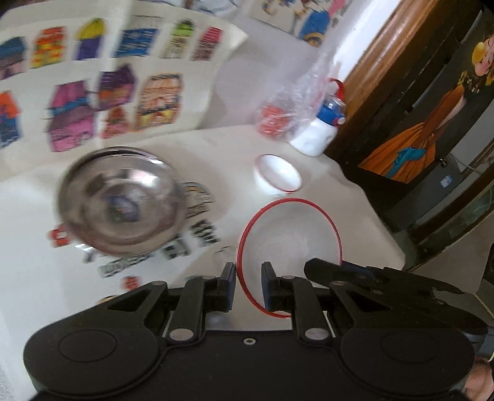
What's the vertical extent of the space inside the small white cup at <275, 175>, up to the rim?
0.026 metres.
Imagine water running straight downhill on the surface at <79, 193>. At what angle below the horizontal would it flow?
28 deg.
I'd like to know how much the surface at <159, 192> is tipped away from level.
32 deg.
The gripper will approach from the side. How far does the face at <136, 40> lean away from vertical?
0 deg.
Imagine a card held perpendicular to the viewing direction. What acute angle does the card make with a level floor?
46 deg.
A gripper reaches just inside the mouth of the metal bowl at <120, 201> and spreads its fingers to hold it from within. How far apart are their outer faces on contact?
0.149 metres.
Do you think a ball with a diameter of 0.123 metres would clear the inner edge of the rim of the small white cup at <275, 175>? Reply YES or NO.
NO.
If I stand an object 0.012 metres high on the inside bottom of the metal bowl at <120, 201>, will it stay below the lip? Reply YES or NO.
YES.
